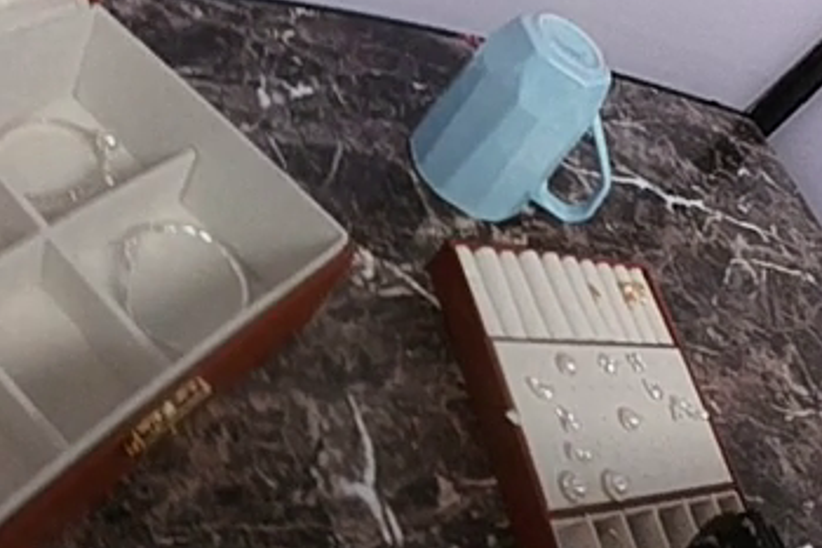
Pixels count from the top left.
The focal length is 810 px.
the blue mug @ <489, 146>_width (m) = 0.102
